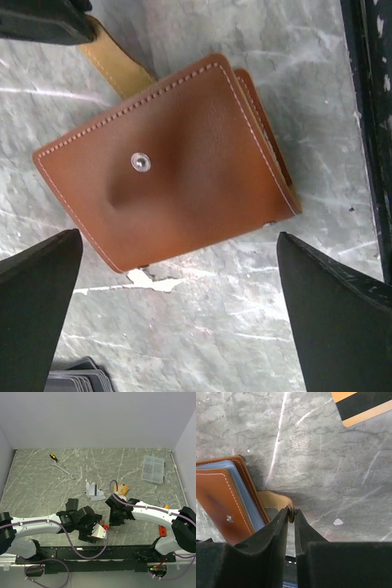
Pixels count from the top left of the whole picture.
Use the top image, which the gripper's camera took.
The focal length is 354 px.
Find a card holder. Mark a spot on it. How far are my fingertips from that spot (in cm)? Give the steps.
Where the fingertips would meet: pixel (178, 239), depth ≈ 14.9 cm
Card holder: pixel (174, 162), depth ≈ 14.7 cm
Ahead = object depth - fingertip depth = 14.7 - 14.9 = -0.2 cm
Right of the fingertips ≈ -0.2 cm
Down from the fingertips ≈ -3.2 cm
Distance = √(ahead² + right² + down²) = √((-0.2)² + (-0.2)² + (-3.2)²) = 3.2 cm
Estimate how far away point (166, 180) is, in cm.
15.3
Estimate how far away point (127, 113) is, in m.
0.142
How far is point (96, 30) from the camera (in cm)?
14.8
